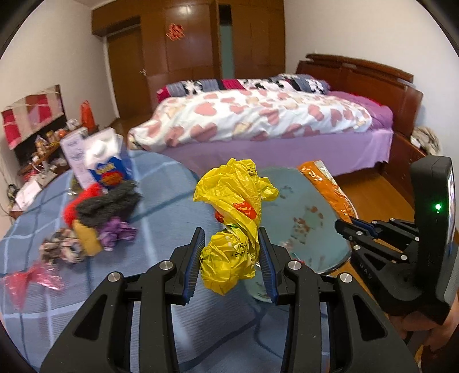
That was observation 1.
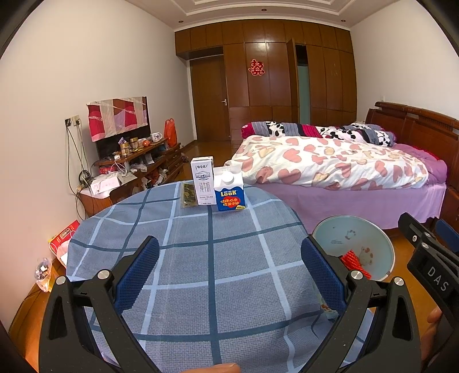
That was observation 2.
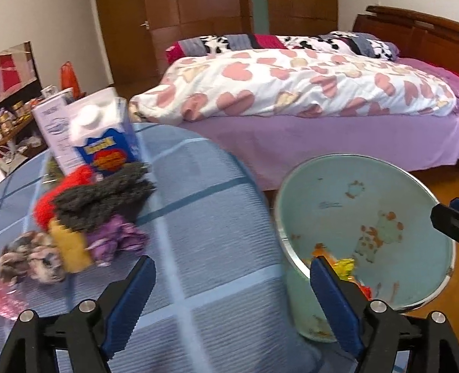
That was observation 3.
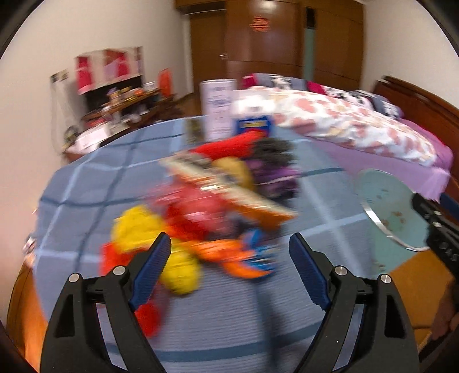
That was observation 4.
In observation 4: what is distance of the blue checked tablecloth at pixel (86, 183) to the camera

25.5 centimetres

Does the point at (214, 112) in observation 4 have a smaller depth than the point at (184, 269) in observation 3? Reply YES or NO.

NO

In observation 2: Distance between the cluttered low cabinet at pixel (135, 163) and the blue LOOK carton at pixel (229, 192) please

144.0 centimetres

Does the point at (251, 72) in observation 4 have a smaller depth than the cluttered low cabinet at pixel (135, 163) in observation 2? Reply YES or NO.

NO

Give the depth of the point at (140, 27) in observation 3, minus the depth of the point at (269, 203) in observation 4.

264.6 centimetres

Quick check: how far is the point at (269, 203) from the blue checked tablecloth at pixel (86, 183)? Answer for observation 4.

32.2 centimetres

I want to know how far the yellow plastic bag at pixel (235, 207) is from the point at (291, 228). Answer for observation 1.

33.6 centimetres

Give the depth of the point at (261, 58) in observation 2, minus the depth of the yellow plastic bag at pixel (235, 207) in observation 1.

252.3 centimetres

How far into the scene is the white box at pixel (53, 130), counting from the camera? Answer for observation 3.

25.6 centimetres

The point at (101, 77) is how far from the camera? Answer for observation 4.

100.1 centimetres

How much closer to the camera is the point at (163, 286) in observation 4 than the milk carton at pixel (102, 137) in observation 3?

11.6 centimetres

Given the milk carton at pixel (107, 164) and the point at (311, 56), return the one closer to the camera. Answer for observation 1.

The milk carton at pixel (107, 164)

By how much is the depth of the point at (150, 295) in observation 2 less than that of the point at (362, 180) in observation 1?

96.7 centimetres

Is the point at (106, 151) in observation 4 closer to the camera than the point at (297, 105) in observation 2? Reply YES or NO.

YES

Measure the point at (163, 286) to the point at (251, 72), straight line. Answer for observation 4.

341.9 centimetres

